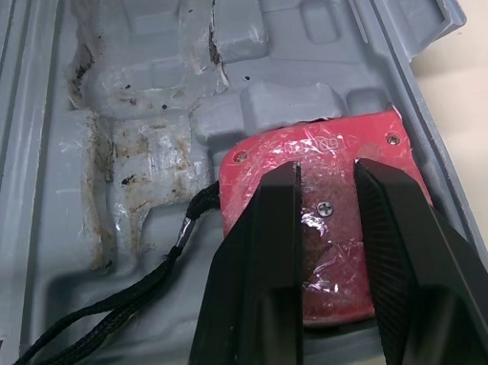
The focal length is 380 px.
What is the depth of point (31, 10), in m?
0.139
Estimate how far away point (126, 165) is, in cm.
12.2
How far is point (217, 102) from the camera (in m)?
0.126
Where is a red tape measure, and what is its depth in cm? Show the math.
Position in the image: (342, 152)
Edge pixels: (312, 122), (345, 321)
Size in pixels = sqrt((345 - 312)**2 + (321 - 122)**2) = 202 px
True size ~ 5.4 cm
Distance from the camera = focal length * true size / size in pixels = 380 * 5.4 / 202 = 10.2 cm
